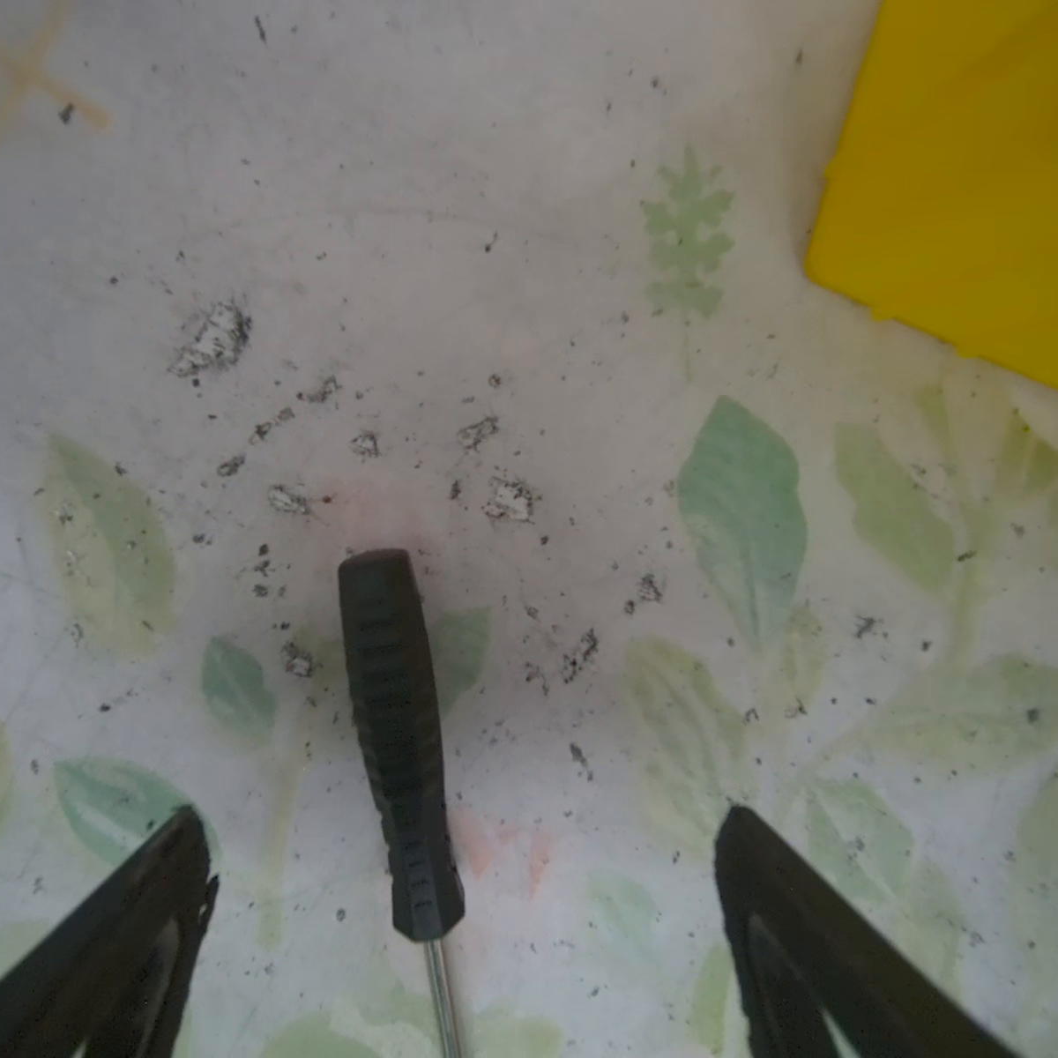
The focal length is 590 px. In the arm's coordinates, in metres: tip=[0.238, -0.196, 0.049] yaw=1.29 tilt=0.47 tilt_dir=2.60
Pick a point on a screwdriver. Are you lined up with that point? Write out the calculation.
Screwdriver: at (398, 731)
Going straight down, the gripper lands at: (448, 786)
Offset right in the picture ≈ -0.010 m
Offset up in the picture ≈ 0.013 m
Picture right, in the arm's axes = (cos(yaw), sin(yaw)) = (cos(1.29), sin(1.29)) = (0.277, 0.961)
Picture up, in the arm's axes = (-sin(yaw), cos(yaw)) = (-0.961, 0.277)
Move = offset right × picture right + offset up × picture up = -0.010 × (0.277, 0.961) + 0.013 × (-0.961, 0.277) = (-0.015, -0.006) m
Goal = tip + move = (0.238, -0.196) + (-0.015, -0.006) = (0.223, -0.202) m
Distance to move = √((-0.015)² + (-0.006)²) = 0.016 m
Lined up (within 0.02 m)? 0.016 < 0.02, so yes
